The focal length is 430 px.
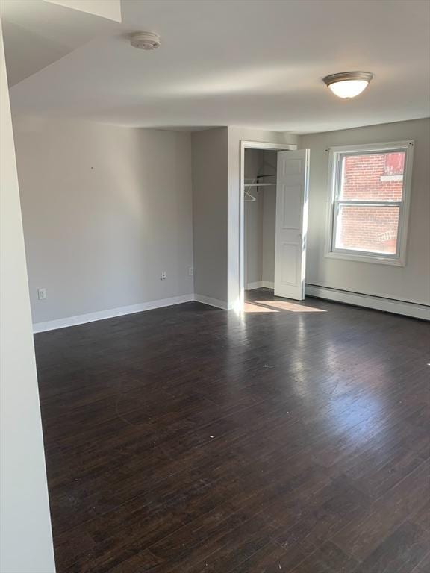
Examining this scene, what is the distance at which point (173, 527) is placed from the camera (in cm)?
205

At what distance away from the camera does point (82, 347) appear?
4.47 meters

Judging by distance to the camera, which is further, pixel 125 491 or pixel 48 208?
pixel 48 208

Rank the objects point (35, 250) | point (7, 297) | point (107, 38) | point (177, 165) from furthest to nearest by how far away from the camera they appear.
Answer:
1. point (177, 165)
2. point (35, 250)
3. point (107, 38)
4. point (7, 297)

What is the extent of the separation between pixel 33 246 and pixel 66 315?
0.90 meters

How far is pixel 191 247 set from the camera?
619 centimetres

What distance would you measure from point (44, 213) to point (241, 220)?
247 centimetres

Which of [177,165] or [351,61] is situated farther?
[177,165]

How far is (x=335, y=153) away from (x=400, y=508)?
4.84m

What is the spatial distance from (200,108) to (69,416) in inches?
116

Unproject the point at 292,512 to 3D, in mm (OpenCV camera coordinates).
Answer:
(388, 1134, 2141)

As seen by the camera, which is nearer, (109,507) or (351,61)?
(109,507)

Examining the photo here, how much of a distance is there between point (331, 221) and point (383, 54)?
370 cm

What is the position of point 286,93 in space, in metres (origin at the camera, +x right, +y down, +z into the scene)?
(0.58, -1.56, 3.45)

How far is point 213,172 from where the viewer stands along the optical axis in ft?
18.6

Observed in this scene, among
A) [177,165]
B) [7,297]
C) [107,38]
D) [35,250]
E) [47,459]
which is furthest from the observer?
[177,165]

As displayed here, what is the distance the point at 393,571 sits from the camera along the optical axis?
1792 millimetres

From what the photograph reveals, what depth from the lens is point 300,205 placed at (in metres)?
6.04

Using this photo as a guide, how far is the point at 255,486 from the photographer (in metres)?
2.34

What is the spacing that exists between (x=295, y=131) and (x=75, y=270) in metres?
3.53

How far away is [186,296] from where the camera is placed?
6.26 metres

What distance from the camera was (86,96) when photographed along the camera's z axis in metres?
3.53

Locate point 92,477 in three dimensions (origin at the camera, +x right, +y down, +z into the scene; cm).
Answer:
(-69, 108, 242)
